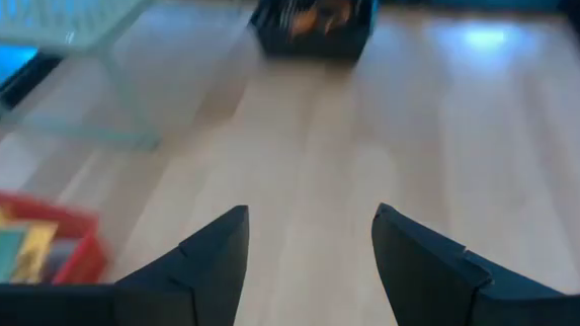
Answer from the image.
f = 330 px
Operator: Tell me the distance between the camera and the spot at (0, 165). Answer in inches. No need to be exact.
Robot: About 14 in.
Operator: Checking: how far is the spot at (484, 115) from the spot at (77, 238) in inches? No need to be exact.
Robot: About 17 in.
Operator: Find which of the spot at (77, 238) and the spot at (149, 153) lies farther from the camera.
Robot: The spot at (149, 153).
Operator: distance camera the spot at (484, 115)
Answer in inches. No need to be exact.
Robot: About 15 in.
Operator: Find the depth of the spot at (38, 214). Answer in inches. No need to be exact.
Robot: About 10 in.
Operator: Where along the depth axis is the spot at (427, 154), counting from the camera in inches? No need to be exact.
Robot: About 14 in.
